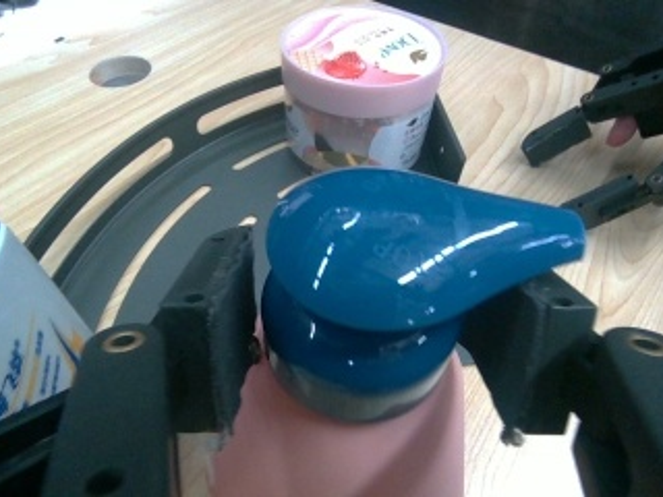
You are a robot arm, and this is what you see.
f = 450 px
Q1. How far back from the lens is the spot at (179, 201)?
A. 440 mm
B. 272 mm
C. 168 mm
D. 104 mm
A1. B.

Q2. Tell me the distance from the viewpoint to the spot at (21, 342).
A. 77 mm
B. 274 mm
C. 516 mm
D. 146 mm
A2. A.

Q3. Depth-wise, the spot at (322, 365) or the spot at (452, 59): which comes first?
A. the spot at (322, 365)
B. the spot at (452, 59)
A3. A.

